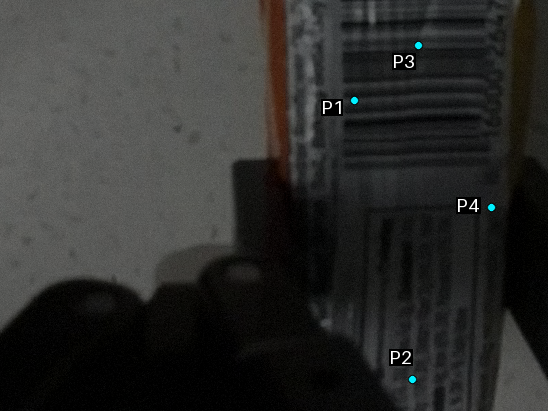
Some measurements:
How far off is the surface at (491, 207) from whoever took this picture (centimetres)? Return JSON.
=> {"estimate_cm": 15.8}
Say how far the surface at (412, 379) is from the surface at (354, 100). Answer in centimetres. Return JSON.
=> {"estimate_cm": 4.6}
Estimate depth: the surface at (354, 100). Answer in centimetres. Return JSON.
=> {"estimate_cm": 15.3}
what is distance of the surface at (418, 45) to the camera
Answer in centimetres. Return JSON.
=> {"estimate_cm": 15.0}
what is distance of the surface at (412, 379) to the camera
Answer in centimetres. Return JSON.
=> {"estimate_cm": 16.4}
